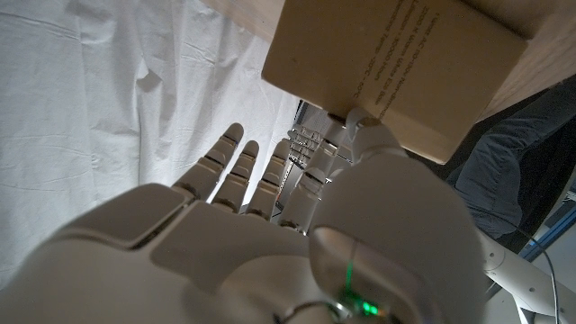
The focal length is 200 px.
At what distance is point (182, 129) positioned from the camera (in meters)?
0.758

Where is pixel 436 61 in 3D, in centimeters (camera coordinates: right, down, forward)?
(9.7, -6.2, 12.7)

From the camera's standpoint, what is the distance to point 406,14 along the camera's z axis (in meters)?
0.121

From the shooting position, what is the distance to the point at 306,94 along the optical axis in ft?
0.455

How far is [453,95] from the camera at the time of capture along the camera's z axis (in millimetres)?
132

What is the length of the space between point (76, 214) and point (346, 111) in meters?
0.858

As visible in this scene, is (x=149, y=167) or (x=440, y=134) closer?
(x=440, y=134)

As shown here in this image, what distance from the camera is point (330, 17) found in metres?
0.124

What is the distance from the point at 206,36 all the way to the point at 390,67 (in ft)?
2.361

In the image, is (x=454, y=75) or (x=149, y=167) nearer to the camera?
(x=454, y=75)

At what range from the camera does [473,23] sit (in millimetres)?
120

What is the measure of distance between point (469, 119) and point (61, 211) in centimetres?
91.4

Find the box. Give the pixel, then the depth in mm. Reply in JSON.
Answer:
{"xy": [395, 54], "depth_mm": 128}

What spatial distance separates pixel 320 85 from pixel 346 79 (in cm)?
1.7

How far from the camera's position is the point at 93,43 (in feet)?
1.590

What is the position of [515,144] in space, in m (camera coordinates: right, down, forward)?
(1.172, -0.104, 1.012)

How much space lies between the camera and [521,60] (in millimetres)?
154

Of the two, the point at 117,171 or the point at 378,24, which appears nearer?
the point at 378,24
